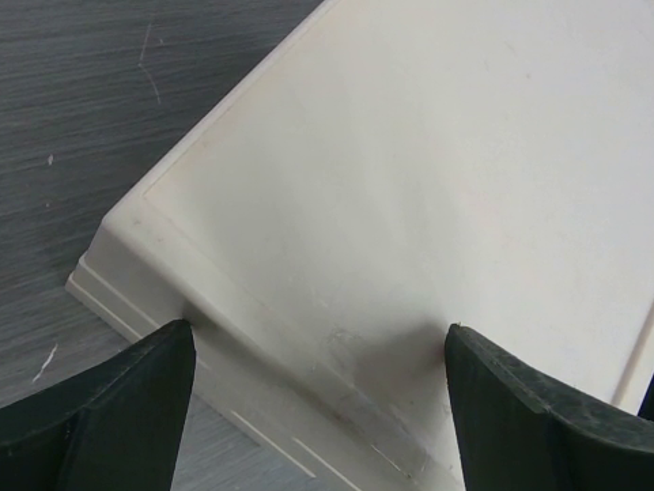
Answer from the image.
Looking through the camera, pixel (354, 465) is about 17.1 centimeters away.
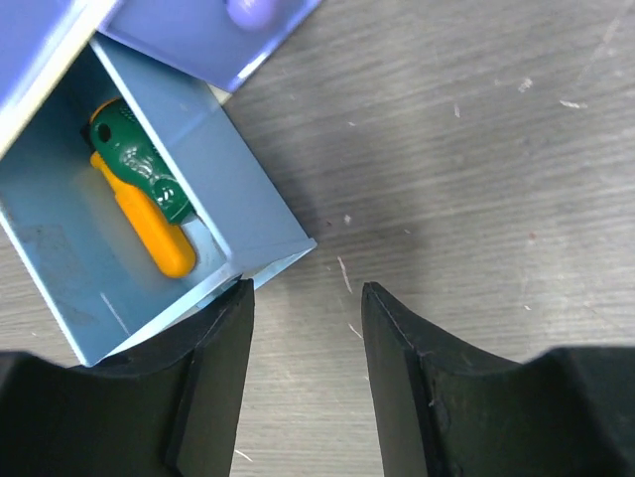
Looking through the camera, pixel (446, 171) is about 16.0 centimeters away.
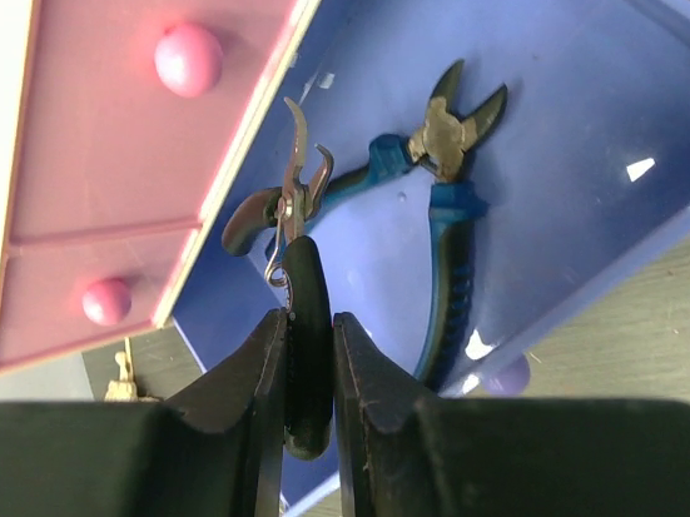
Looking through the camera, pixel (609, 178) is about 17.6 centimeters away.
